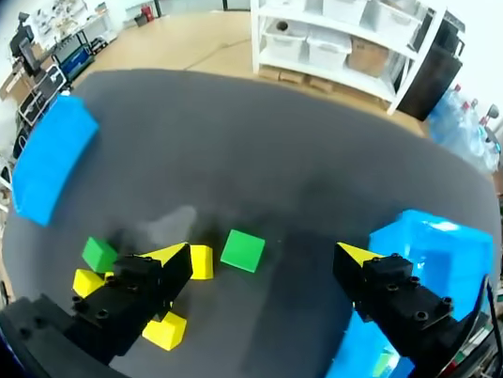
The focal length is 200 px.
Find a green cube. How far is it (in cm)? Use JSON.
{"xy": [243, 248], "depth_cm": 15.3}
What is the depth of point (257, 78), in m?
1.343
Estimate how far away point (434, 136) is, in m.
1.135
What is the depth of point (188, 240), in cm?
18.1
